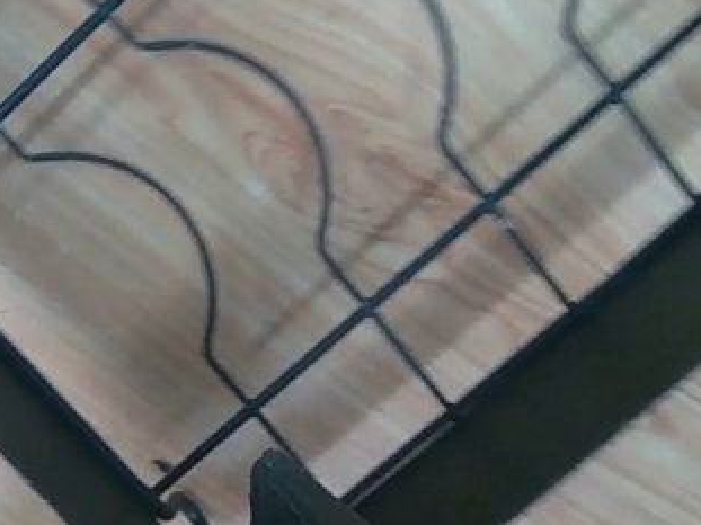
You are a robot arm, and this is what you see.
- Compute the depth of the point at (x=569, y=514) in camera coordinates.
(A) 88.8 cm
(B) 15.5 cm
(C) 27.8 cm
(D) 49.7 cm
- C
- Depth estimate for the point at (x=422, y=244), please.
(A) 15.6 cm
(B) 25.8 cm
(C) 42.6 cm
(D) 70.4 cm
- B
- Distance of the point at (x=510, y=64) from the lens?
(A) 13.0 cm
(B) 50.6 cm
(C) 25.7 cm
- C
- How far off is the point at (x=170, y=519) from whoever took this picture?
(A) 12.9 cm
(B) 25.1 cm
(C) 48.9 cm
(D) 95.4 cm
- B
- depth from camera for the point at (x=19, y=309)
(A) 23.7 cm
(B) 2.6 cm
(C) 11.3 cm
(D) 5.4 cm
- A
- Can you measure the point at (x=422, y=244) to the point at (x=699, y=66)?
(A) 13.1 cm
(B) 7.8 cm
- B
